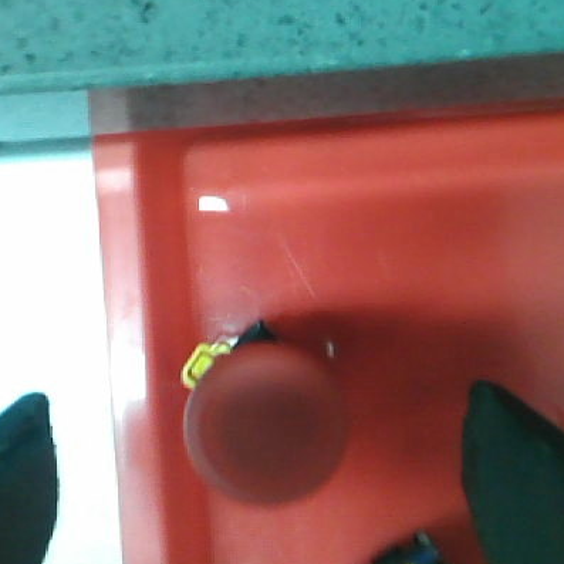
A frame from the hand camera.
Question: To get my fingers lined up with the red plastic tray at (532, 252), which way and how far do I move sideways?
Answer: 90 millimeters to the right.

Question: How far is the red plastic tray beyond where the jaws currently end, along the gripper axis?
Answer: 127 millimeters.

